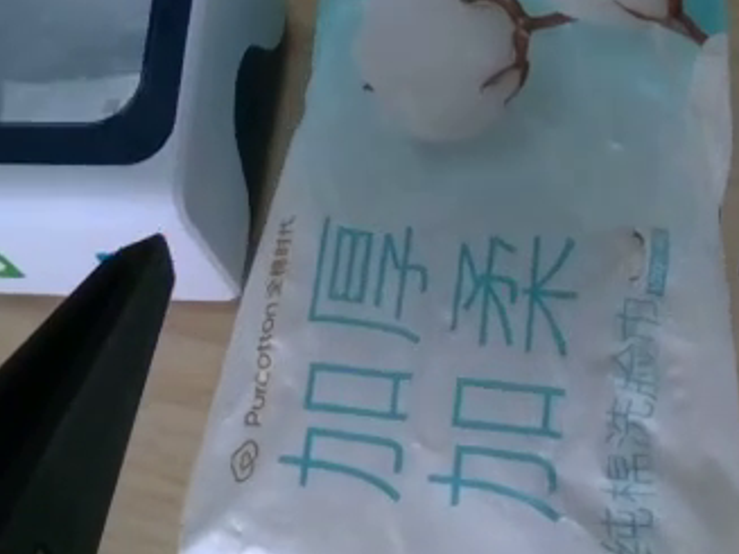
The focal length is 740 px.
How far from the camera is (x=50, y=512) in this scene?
0.080 meters

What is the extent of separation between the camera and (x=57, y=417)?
0.084 metres

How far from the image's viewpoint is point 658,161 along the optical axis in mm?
157

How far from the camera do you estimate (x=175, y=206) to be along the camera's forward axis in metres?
0.181

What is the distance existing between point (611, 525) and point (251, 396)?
0.074m

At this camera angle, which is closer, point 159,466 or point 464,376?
point 464,376

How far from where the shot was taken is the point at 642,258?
0.486ft

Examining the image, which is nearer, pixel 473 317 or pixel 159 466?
pixel 473 317

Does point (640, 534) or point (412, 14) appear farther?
point (412, 14)

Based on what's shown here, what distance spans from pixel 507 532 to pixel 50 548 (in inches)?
3.26

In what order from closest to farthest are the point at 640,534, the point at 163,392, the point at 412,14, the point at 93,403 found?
the point at 93,403, the point at 640,534, the point at 412,14, the point at 163,392

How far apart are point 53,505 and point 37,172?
12.4 centimetres

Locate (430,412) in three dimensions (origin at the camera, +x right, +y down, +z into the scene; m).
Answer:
(0.012, 0.026, 0.142)

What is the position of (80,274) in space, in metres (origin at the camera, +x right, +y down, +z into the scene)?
(-0.082, 0.000, 0.214)

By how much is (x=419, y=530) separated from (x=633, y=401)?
0.048 m

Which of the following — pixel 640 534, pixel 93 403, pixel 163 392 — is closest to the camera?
pixel 93 403

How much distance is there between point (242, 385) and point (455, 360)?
44 mm

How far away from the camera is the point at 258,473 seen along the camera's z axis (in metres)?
0.145

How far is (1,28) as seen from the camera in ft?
0.657

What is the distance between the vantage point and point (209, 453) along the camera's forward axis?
0.504 ft

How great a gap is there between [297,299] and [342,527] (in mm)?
46

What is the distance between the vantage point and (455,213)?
0.509 feet

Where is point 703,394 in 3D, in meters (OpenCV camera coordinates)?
(0.067, 0.024, 0.144)
